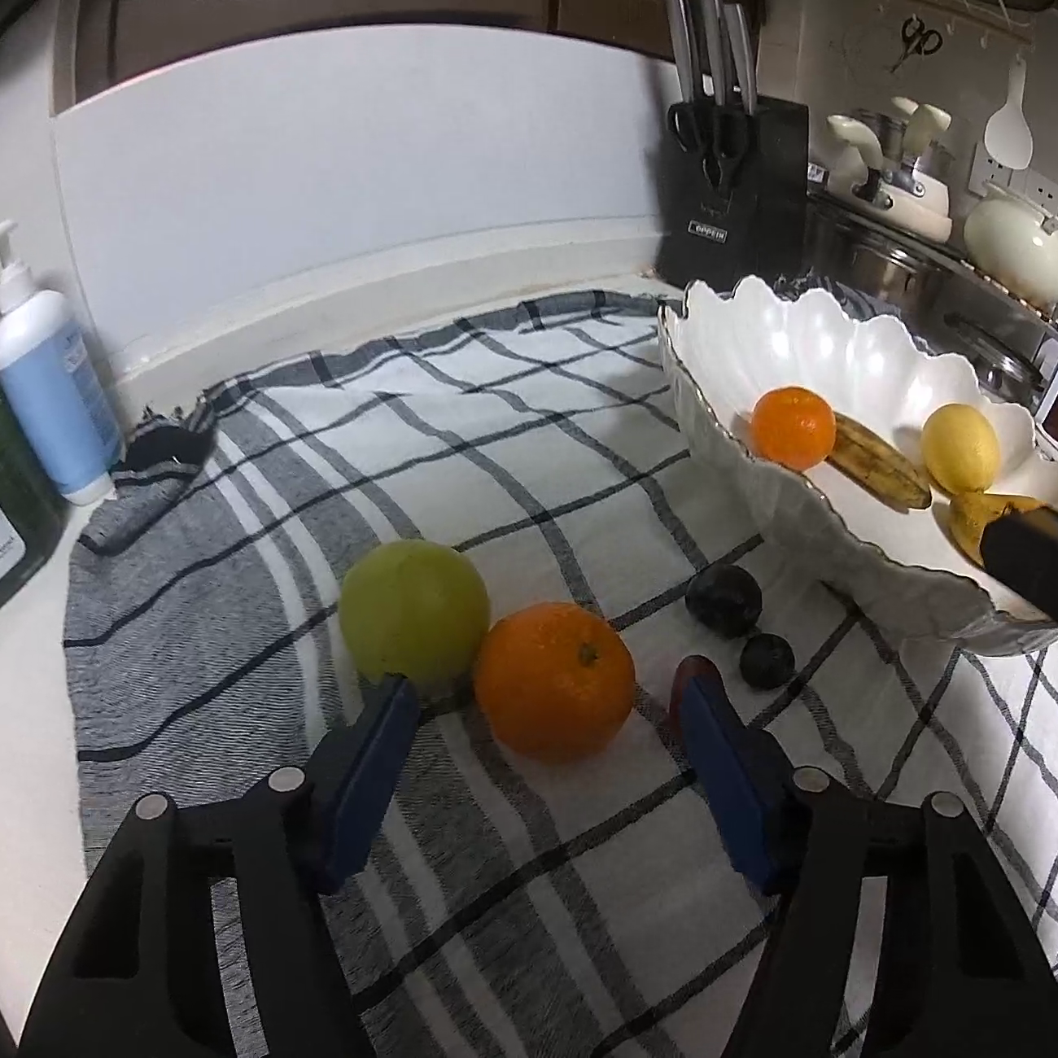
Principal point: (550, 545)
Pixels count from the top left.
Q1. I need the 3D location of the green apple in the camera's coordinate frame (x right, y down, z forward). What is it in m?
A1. [-0.037, 0.014, 0.137]

